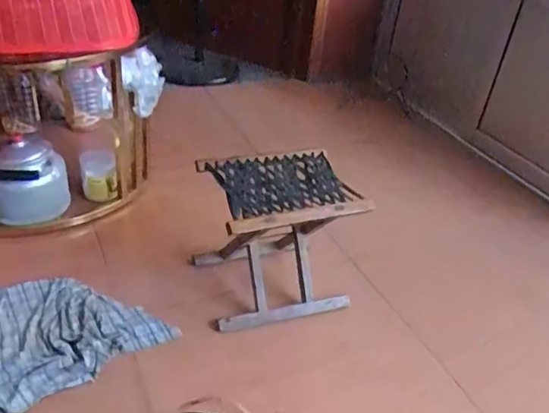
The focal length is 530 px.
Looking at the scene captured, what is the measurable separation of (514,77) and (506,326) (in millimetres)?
910

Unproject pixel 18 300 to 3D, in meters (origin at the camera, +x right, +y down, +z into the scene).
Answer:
(-0.550, 0.201, 1.137)

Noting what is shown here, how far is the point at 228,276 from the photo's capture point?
126.7 cm

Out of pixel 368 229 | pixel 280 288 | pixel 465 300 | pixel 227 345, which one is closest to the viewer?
pixel 227 345

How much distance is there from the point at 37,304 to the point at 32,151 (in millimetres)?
370

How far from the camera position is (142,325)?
1.146 meters

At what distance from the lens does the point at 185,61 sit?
2.223 m

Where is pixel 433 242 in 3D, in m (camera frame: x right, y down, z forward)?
(0.510, 0.116, 1.696)

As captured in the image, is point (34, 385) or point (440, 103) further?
point (440, 103)

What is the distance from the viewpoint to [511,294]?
154.0 cm

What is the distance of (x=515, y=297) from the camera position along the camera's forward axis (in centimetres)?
153.1

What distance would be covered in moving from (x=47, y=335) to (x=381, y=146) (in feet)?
4.876

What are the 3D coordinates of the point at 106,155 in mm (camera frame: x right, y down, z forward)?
(-470, -143, 1481)

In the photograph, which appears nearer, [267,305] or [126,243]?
[267,305]

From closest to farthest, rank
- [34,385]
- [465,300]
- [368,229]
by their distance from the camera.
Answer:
[34,385]
[465,300]
[368,229]

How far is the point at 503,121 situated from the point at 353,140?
56.8cm

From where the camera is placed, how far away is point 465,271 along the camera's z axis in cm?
160.6

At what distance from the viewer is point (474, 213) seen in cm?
184.5

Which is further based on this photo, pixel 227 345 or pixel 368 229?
pixel 368 229

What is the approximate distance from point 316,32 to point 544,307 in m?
1.562

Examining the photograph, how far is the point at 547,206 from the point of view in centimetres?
175.3

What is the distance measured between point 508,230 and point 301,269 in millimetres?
867

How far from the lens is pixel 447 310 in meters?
1.389
